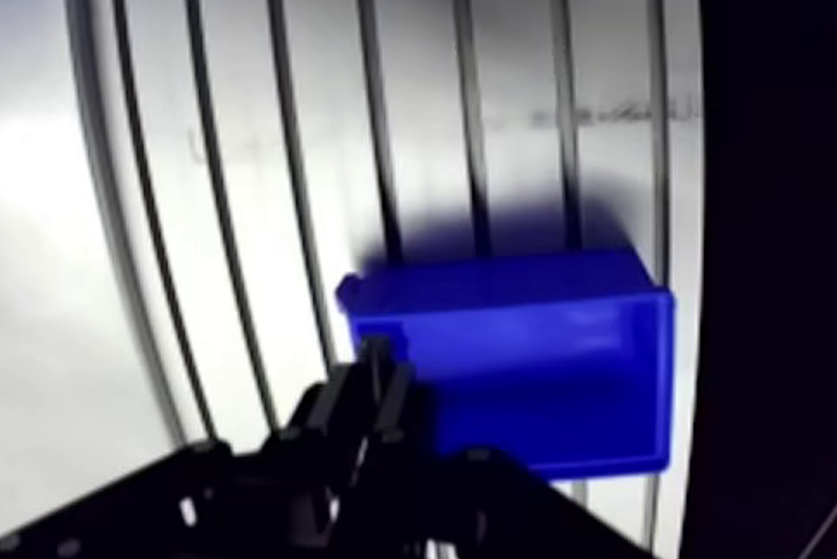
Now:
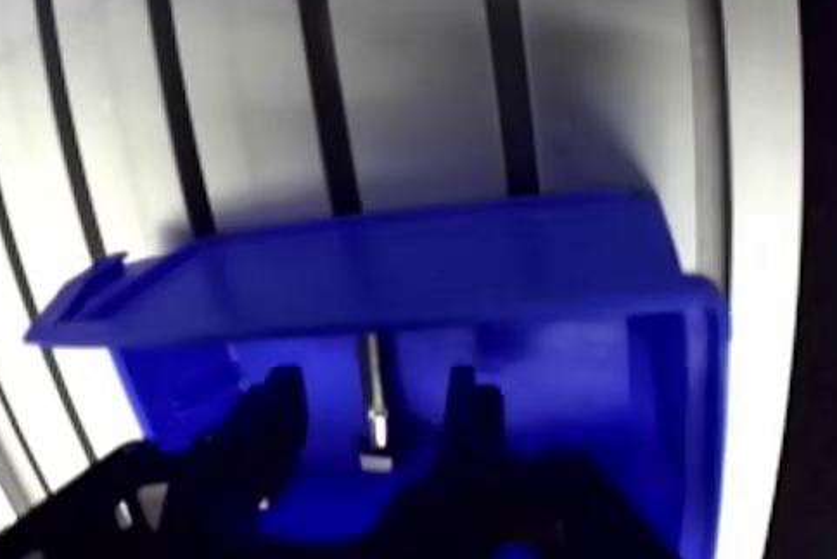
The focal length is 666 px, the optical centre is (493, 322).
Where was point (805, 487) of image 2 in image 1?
[720, 466]
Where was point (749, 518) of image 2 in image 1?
[680, 415]
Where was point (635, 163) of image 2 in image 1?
[626, 235]
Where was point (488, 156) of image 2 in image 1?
[557, 230]
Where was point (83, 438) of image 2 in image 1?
[262, 392]
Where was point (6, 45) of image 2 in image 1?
[252, 136]
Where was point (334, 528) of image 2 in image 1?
[469, 421]
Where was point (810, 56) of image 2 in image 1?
[723, 96]
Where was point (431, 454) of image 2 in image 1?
[515, 381]
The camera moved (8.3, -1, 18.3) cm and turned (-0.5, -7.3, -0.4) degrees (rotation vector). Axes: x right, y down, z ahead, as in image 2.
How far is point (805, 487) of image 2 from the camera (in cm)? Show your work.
In image 1: (720, 466)
Lens distortion: too large to triangulate
Estimated depth ≈ 134.1 cm
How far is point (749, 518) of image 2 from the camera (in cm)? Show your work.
In image 1: (680, 415)
Lens distortion: too large to triangulate
Estimated depth ≈ 20.7 cm
